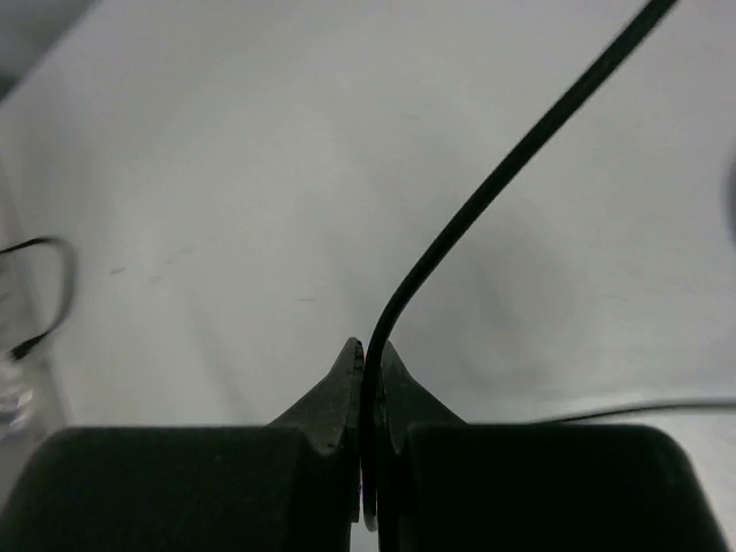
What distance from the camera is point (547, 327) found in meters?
0.218

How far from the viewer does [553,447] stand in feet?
0.107

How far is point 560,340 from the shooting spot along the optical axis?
21.5 cm

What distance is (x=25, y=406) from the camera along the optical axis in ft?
1.088

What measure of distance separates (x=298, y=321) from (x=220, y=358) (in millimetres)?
60

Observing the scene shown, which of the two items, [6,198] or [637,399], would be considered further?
[6,198]

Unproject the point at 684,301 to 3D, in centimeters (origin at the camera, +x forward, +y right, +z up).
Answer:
(19.9, 13.8, -1.0)

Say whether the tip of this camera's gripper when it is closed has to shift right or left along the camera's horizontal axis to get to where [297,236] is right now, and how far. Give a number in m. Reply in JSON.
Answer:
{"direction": "left", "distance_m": 0.044}

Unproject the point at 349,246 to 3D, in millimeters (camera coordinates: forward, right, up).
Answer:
(262, -14, 19)

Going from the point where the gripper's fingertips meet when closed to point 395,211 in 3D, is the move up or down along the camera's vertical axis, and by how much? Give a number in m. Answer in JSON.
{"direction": "up", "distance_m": 0.062}

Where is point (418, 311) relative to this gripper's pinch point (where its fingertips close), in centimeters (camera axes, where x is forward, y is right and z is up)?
(9.4, 2.6, 0.6)

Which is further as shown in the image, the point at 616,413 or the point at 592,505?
the point at 616,413

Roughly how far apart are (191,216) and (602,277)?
0.836ft

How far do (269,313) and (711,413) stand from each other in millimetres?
226

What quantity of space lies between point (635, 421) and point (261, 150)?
0.259 meters

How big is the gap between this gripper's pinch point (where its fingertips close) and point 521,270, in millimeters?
112

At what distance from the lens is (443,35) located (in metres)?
0.260

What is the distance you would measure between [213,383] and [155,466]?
27.0cm

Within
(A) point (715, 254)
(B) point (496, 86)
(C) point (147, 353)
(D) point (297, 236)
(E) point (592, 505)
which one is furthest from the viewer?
(C) point (147, 353)

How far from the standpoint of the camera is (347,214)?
26.6 centimetres

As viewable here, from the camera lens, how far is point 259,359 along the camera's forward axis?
0.895 ft

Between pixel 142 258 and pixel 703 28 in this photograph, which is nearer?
pixel 703 28

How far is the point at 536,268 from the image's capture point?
22.4cm

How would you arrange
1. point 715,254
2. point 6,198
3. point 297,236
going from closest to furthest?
point 715,254
point 297,236
point 6,198

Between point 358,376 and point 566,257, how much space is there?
15.3 cm

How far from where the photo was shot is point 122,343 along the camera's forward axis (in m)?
0.314

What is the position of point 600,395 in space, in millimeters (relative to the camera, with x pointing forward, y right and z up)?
(206, 104, -53)
